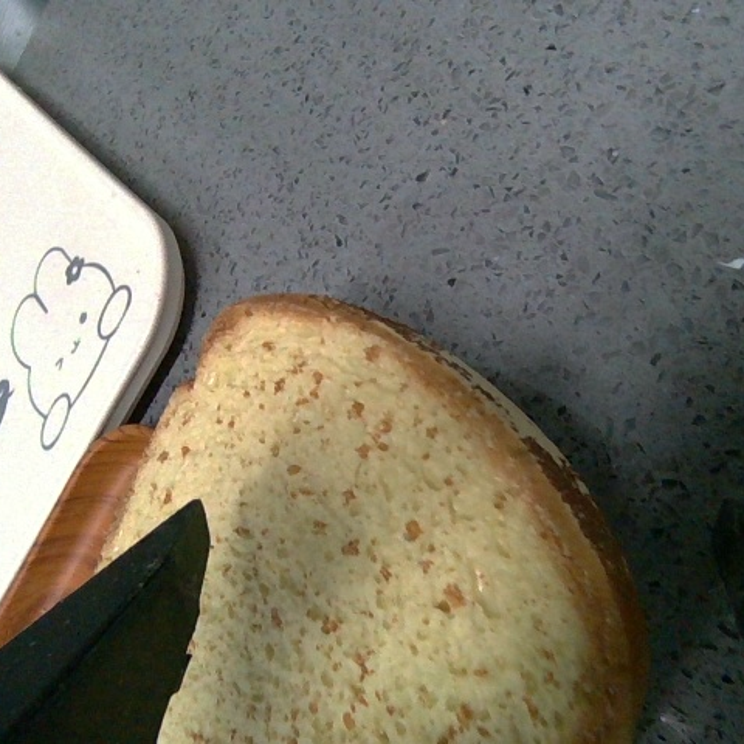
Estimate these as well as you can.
Question: Would a move to the left bring the gripper in line with the brown wood-grain tray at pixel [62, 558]?
Answer: yes

Question: How far does the TCP still need to travel forward to reach the level of the brown wood-grain tray? [cm]
Answer: about 6.2 cm

